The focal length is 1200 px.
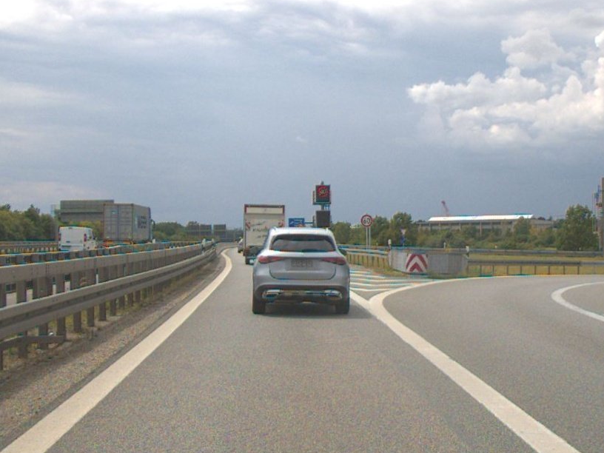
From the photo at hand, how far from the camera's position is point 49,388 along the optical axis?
12135 millimetres

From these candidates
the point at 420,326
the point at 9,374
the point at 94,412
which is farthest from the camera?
the point at 420,326

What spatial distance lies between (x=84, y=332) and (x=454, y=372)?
317 inches

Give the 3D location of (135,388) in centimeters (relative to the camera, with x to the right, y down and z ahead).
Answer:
(-164, 152, 1179)

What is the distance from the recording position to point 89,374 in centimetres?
1332

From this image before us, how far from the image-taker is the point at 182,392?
11.5m

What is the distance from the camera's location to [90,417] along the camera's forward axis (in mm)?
9918

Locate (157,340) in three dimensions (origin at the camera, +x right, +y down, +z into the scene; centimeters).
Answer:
(-208, 156, 1723)

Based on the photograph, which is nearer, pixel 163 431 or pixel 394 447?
pixel 394 447

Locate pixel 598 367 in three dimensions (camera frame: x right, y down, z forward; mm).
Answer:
(3454, 1568, 13884)

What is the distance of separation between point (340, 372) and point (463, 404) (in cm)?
268

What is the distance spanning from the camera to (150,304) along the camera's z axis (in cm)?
2675

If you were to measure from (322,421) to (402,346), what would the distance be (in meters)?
6.67

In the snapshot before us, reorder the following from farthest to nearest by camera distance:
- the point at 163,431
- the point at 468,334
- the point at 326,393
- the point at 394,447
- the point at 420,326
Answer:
the point at 420,326, the point at 468,334, the point at 326,393, the point at 163,431, the point at 394,447

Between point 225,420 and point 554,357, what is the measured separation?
6.37 m

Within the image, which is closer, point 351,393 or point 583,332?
point 351,393

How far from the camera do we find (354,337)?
17.6 m

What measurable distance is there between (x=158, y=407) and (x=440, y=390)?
2.87 metres

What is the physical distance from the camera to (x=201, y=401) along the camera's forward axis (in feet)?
35.6

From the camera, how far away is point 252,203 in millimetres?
63771

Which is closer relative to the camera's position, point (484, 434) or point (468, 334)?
point (484, 434)

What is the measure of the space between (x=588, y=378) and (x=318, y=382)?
293 centimetres

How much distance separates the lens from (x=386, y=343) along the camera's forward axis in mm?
16765
